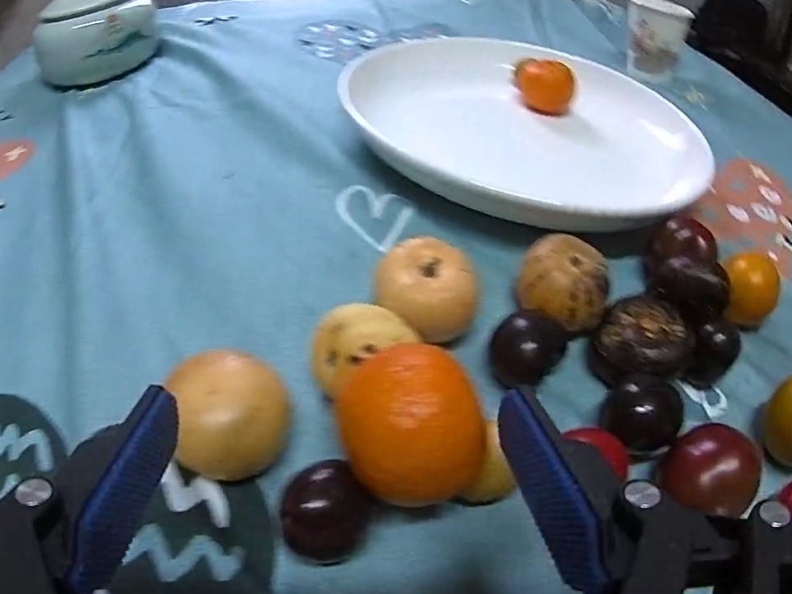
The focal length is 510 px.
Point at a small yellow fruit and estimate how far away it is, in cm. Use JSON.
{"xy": [352, 333], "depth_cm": 16.8}
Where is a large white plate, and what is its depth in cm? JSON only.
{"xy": [439, 110], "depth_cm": 34.9}
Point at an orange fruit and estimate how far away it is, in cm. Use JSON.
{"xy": [407, 411], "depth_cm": 12.3}
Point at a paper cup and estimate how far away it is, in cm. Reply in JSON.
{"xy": [659, 24], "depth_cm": 38.8}
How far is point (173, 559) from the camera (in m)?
0.132
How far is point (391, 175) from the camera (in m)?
0.288
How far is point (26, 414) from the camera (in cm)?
16.9
